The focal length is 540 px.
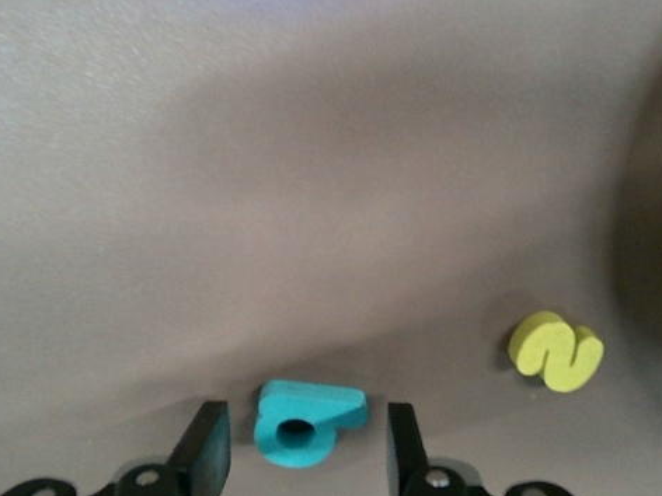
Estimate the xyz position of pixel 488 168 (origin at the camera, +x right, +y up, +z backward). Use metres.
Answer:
(0.043, 0.022, -0.146)

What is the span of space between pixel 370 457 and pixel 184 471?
0.069m

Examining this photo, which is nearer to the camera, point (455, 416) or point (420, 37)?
point (420, 37)

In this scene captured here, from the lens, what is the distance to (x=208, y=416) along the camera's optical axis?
0.147 metres

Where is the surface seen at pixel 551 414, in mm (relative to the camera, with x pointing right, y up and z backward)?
(69, -52, -169)

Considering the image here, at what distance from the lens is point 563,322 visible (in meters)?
0.153

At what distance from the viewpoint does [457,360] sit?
163mm

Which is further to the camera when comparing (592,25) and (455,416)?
(455,416)

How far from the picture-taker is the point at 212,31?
13.4cm

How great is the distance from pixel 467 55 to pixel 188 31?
71 millimetres

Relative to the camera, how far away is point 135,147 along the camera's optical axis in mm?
142

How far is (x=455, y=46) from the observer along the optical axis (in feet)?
0.449

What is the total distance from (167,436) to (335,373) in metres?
0.055

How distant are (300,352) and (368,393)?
0.025m

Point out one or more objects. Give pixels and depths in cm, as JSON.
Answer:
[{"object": "yellow letter", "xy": [558, 350], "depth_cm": 15.4}]

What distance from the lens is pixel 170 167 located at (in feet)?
0.470

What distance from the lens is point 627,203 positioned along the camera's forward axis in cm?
15.0
